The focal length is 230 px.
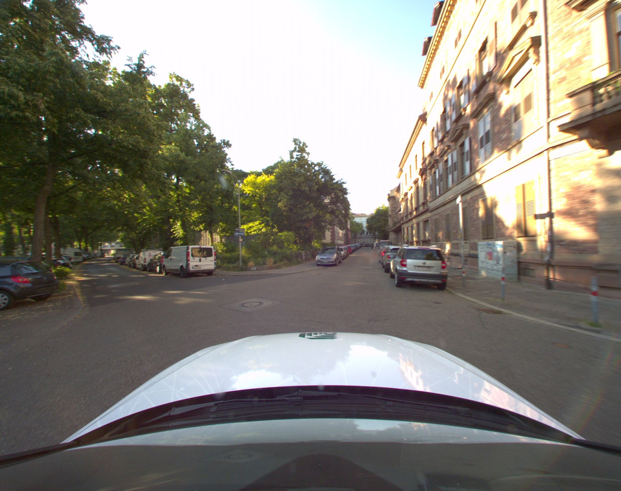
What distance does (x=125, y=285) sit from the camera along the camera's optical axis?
11.7m

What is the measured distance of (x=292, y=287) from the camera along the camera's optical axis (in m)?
9.37

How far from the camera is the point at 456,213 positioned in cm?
1554

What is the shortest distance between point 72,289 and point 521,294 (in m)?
19.0

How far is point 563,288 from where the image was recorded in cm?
732

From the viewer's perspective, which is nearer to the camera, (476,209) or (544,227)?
(544,227)

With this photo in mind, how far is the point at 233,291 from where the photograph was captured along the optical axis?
28.7 ft

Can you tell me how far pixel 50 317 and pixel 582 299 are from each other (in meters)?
14.4

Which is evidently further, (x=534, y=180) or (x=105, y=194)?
(x=105, y=194)

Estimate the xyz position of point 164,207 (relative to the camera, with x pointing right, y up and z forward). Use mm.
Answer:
(-14385, 3482, 22256)

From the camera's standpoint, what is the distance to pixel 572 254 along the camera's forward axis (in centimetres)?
713

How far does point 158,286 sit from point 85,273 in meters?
16.5

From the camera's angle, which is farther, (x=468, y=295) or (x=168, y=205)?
(x=168, y=205)

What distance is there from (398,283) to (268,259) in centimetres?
1074

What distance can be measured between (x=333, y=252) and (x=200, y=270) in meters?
11.2

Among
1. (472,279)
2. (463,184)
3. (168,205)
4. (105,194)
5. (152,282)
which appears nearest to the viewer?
(472,279)

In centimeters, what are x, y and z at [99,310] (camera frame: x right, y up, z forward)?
(-626, -190, 676)

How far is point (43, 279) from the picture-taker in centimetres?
784

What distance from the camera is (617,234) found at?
622 centimetres

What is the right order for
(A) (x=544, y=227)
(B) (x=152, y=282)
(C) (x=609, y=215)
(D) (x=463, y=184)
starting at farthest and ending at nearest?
(D) (x=463, y=184), (B) (x=152, y=282), (A) (x=544, y=227), (C) (x=609, y=215)

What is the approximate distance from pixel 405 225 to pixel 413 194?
6426 millimetres

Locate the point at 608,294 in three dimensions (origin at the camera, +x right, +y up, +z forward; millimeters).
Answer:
(8019, -1368, 6354)

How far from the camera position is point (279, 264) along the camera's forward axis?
17971 millimetres
